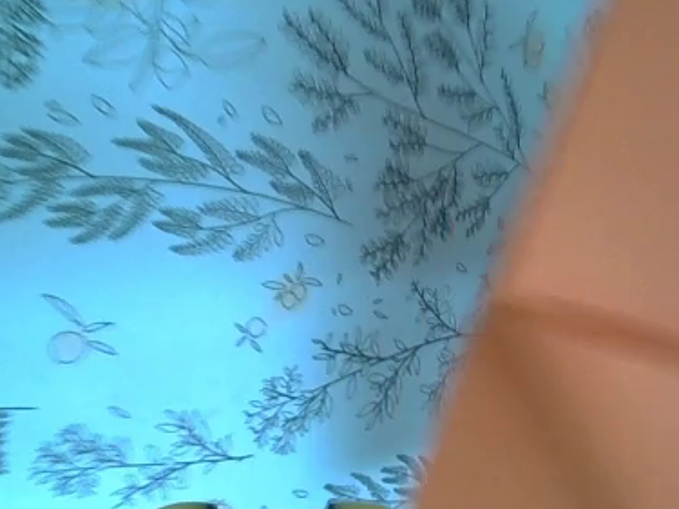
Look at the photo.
(1) Give the depth of the spot at (350,281) relative to the camera.
Solution: Looks like 21 cm.
(2) What is the true 3D distance from the spot at (314,381) to the spot at (321,60)?
Solution: Just about 9 cm.
(3) Report the point-to-point distance between the spot at (209,357) and the spot at (386,274).
Solution: It's about 6 cm.
